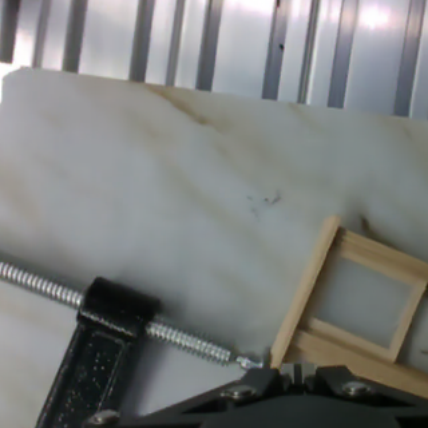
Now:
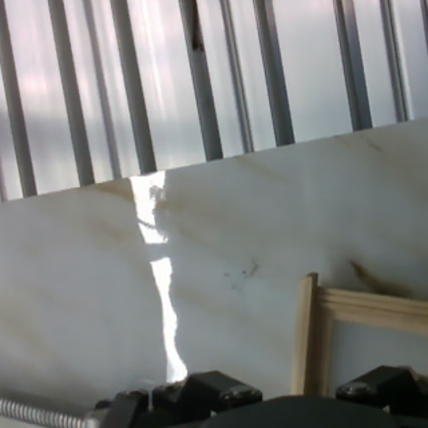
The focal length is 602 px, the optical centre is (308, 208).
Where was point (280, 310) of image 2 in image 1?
[288, 239]
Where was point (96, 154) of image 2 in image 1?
[155, 58]
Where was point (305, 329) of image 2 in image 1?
[321, 257]
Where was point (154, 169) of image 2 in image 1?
[209, 89]
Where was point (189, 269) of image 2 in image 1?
[214, 183]
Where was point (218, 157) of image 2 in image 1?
[272, 98]
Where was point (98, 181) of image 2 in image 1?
[148, 81]
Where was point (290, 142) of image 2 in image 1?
[340, 107]
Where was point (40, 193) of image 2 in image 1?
[83, 72]
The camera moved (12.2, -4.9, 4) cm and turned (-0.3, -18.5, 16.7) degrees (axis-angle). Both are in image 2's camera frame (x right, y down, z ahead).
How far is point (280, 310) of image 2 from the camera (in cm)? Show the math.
Match in image 1: (288, 239)
Lens distortion: small
Without the rotation = (288, 239) rotated by (0.3, 18.5, -16.7) degrees = (495, 213)
Disparity in x = 495 − 280 = 215 px
Pixels from centre = 495 − 308 = 187 px
Depth = (focal length × move right − pixels from centre × move ahead) ÷ disparity = (602 × 12.2 − 187 × 4) ÷ 215 = (7344.4 − 748) ÷ 215 = 6596.4 ÷ 215 = 30.7 cm
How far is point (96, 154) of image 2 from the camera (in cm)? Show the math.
Match in image 1: (155, 58)
Lens distortion: small
Without the rotation = (155, 58) rotated by (0.3, 18.5, -16.7) degrees = (314, 81)
Disparity in x = 314 − 96 = 218 px
Pixels from centre = 314 − 308 = 6 px
Depth = (focal length × move right − pixels from centre × move ahead) ÷ disparity = (602 × 12.2 − 6 × 4) ÷ 218 = (7344.4 − 24) ÷ 218 = 7320.4 ÷ 218 = 33.6 cm
